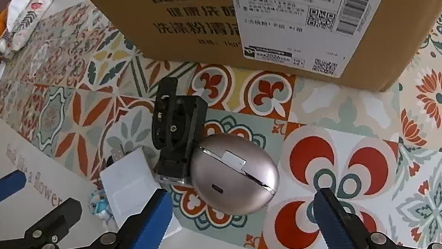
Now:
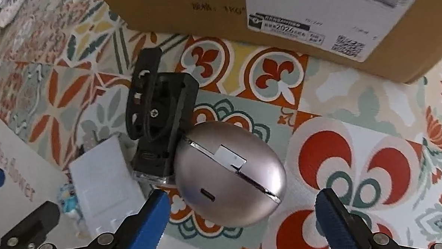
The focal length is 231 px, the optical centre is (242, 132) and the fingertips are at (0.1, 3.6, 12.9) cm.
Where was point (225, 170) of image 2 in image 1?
[230, 169]
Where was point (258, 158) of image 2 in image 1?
[257, 160]
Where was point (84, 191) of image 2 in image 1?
[114, 194]
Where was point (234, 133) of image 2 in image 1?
[237, 141]
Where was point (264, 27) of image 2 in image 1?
[257, 56]
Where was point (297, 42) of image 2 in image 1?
[284, 66]
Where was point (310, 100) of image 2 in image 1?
[298, 112]
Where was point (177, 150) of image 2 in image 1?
[192, 157]
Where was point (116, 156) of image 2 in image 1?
[141, 165]
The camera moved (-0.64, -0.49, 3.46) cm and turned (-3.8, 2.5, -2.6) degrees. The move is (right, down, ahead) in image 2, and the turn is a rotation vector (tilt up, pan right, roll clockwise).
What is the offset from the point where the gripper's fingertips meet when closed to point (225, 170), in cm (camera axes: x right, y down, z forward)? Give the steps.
In image 1: (230, 169)
Lens distortion: small
Corrected for the turn = (230, 169) rotated by (3.8, -2.5, 2.6) degrees = (219, 153)
Parallax in y = 153 − 170 = -17 px
Pixels from centre = 153 − 132 = 21 px
Depth = (focal length × move down − pixels from centre × move ahead) ÷ parallax = (231 × (-0.49) − 21 × 3.46) ÷ (-17) = (-113.19 − 72.66) ÷ (-17) = -185.85 ÷ (-17) = 10.9 cm
Right of the camera = (x − centre x) × depth ÷ focal length = (225 − 242) × 10.9 ÷ 231 = -0.8 cm
Down from the camera = (y − centre y) × depth ÷ focal length = (170 − 132) × 10.9 ÷ 231 = 1.8 cm
Offset = (right, down, depth) − fingertips = (-0.8, 1.8, 10.9) − (0.1, 3.6, 12.9) = (-0.9, -1.8, -2.0) cm
If I closed now, would that point be between the fingertips? no
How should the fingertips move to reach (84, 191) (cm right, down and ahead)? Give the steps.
In image 1: (114, 194)
Lens distortion: too large to triangulate
Estimated depth ≈ 12.6 cm
Right of the camera ≈ -10.7 cm
Down from the camera ≈ 4.0 cm
Offset = (right, down, depth) − fingertips = (-10.7, 4.0, 12.6) − (0.1, 3.6, 12.9) = (-10.8, 0.4, -0.3) cm
If I closed now, would that point be between the fingertips? no
